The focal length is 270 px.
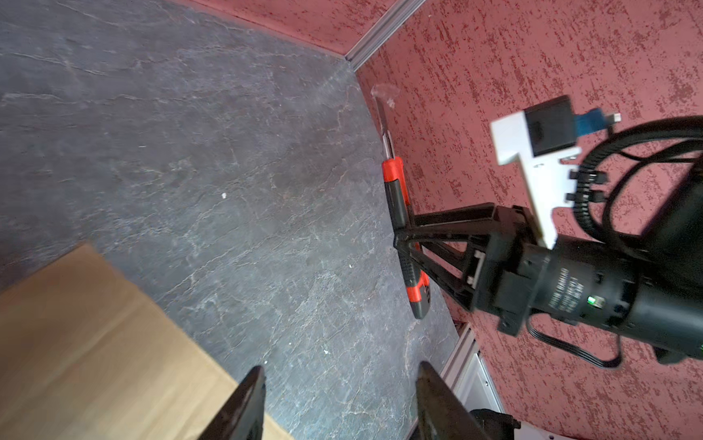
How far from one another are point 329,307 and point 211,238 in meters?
0.20

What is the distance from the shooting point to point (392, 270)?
0.56 m

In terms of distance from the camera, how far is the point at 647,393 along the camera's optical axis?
54.1 centimetres

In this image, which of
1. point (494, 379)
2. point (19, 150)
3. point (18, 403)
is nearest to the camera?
point (18, 403)

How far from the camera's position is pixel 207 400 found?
0.444 feet

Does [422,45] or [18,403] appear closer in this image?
[18,403]

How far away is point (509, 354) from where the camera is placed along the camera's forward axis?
2.231ft

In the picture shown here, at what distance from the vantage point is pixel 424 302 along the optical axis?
25.6 centimetres

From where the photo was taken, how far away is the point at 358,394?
15.95 inches

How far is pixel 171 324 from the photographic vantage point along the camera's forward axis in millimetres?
135

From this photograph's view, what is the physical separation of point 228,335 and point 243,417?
0.27m

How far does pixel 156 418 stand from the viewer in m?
0.12

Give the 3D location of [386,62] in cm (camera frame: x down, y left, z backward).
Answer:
(-38.0, -9.0, -71.4)

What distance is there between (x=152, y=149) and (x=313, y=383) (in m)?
0.34

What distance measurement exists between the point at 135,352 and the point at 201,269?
7.71 inches

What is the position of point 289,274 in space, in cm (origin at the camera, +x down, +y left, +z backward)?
(7.3, 8.9, -38.5)

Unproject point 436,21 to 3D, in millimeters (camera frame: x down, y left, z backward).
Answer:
(-417, -192, -627)

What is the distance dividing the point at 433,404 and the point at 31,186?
0.34 meters

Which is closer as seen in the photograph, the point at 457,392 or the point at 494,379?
the point at 457,392

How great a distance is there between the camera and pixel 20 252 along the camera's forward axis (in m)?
0.21

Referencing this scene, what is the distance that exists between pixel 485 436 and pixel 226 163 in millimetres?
383

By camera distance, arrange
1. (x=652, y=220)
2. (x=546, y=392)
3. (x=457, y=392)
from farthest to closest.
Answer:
(x=546, y=392) > (x=457, y=392) > (x=652, y=220)

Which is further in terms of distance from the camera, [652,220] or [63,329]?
[652,220]
